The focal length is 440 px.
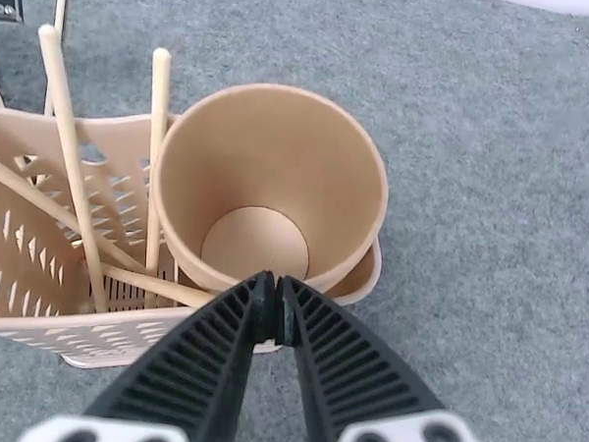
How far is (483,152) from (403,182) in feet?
0.289

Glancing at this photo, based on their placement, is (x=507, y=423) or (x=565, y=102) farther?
(x=565, y=102)

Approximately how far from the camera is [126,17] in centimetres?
38.1

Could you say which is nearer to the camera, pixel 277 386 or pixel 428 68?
pixel 277 386

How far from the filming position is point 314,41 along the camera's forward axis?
1.349 feet

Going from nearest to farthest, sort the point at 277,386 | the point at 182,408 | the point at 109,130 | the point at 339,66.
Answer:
the point at 182,408 → the point at 109,130 → the point at 277,386 → the point at 339,66

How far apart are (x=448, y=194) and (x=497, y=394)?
0.515 ft

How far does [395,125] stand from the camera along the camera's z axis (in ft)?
1.293

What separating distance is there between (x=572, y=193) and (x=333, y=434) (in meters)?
0.412

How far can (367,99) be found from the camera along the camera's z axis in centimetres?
39.9

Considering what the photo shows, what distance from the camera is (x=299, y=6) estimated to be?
42.4cm

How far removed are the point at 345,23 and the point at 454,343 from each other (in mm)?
305

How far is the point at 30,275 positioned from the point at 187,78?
217mm

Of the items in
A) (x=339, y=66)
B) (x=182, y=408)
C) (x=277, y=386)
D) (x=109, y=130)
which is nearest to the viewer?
(x=182, y=408)

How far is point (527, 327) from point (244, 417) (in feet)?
0.734

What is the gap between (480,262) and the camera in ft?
1.178

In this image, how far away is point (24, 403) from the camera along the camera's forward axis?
0.865 ft

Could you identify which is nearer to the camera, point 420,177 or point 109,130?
point 109,130

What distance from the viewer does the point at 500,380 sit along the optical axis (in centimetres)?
32.6

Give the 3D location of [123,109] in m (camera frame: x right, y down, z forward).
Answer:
(-0.133, -0.087, 0.347)

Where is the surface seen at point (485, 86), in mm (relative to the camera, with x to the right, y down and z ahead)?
(186, -130, 433)

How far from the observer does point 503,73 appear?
44.4 centimetres

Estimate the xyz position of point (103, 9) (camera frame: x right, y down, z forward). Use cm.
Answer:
(-16.2, -18.0, 37.9)
